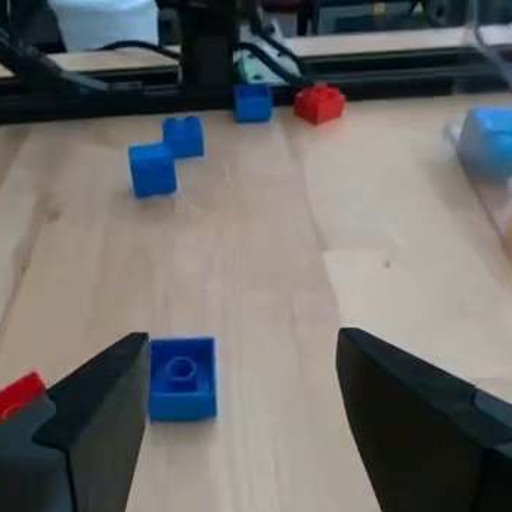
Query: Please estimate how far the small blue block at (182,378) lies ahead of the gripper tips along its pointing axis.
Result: Roughly 8.7 centimetres ahead of the tips.
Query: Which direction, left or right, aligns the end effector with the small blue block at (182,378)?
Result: I'm going with left.
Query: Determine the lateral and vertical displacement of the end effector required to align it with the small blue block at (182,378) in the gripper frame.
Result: Shift 1.8 centimetres to the left and 6.6 centimetres down.
